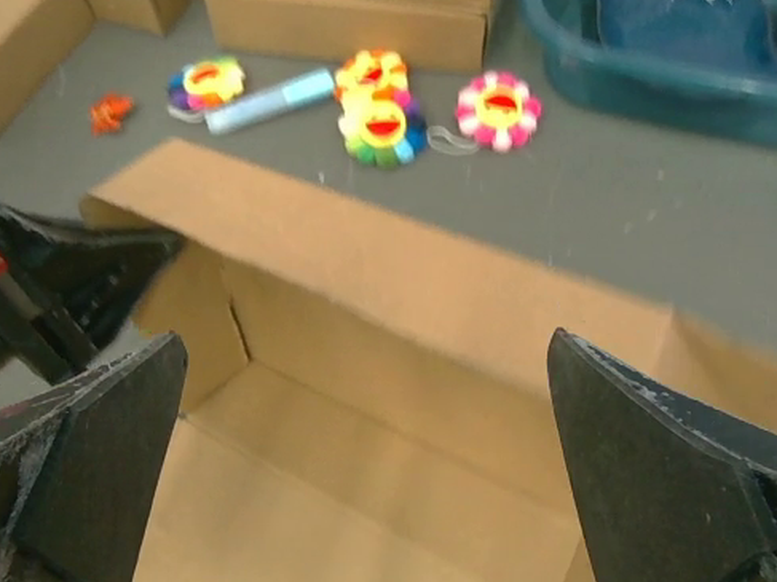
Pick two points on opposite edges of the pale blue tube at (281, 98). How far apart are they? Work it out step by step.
Actual size ~ 11.7 cm
Opposite edges: (208, 124), (333, 80)
Size in pixels = sqrt((333 - 208)**2 + (124 - 80)**2) = 133 px
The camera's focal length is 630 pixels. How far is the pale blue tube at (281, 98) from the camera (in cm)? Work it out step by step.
Depth = focal length * actual size / size in pixels = 630 * 11.7 / 133 = 55.4 cm
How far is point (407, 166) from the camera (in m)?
0.526
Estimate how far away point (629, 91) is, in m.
0.500
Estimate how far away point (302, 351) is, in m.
0.403
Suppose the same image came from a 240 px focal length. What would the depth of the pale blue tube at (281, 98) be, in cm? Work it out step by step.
Depth = focal length * actual size / size in pixels = 240 * 11.7 / 133 = 21.1 cm
